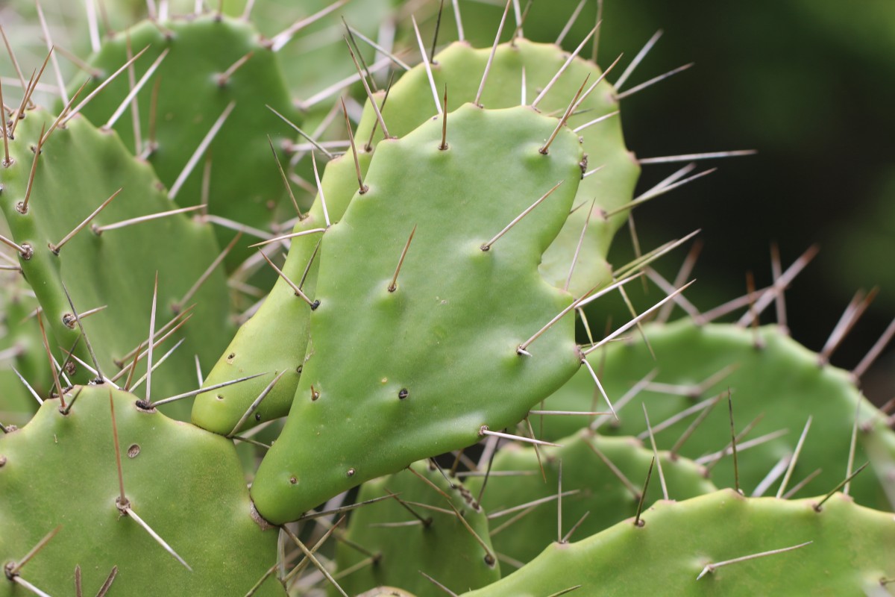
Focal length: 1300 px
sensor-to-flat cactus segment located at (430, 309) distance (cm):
46.2
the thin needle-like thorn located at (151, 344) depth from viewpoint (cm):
47.6
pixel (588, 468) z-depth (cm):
58.0
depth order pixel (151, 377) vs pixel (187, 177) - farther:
pixel (187, 177)
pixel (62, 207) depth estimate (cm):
50.5
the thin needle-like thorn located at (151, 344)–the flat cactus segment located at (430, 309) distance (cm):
10.5
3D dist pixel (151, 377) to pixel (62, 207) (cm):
7.6
